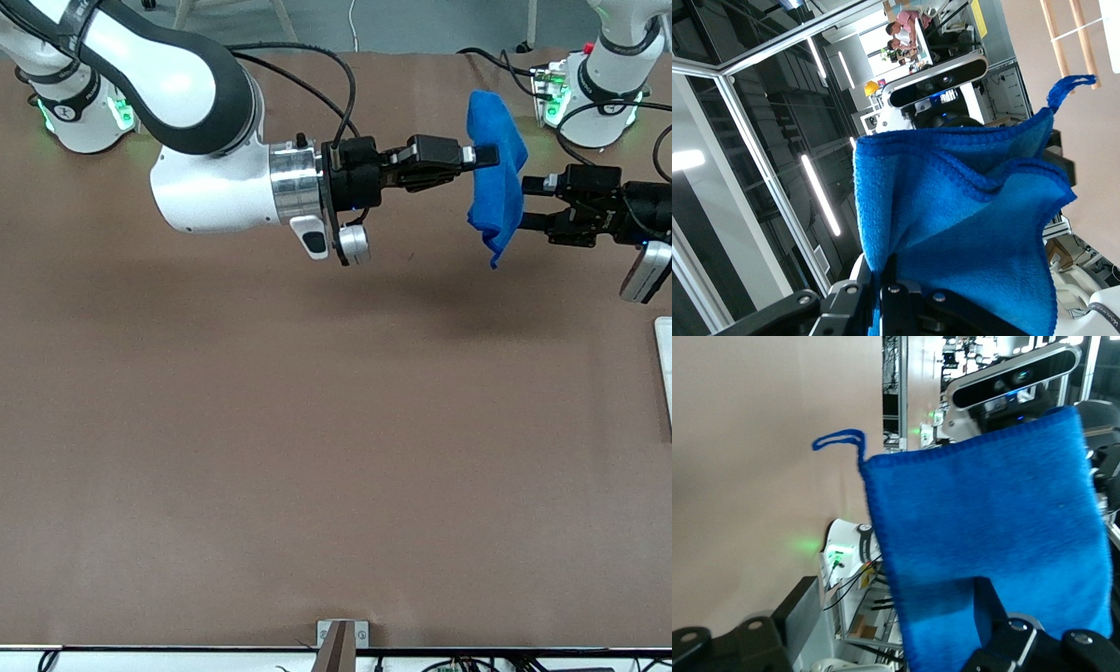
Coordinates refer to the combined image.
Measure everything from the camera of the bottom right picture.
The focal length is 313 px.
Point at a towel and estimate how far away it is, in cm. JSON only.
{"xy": [986, 526], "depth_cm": 15.3}
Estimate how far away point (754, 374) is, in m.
0.61
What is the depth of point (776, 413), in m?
0.69
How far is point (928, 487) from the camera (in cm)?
15.1
